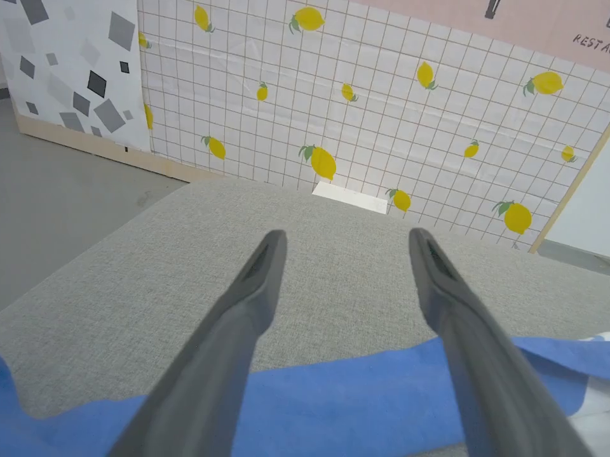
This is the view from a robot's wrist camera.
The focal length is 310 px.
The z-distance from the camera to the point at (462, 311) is 8.3 cm.
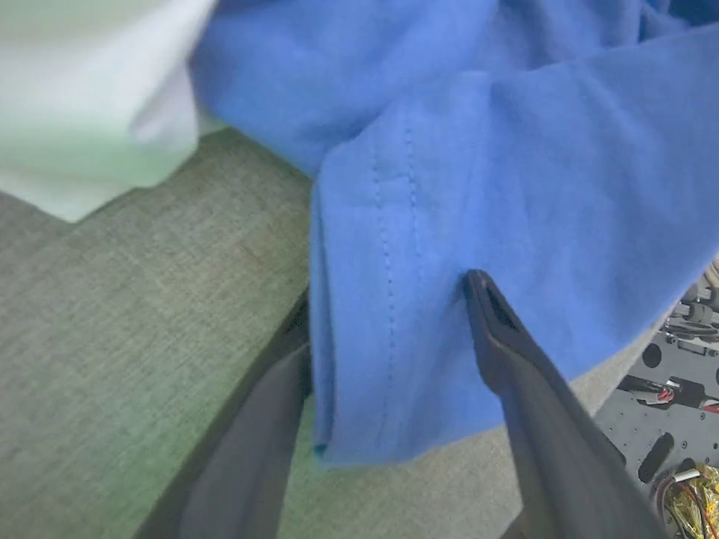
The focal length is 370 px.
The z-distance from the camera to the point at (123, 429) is 8.9 cm.
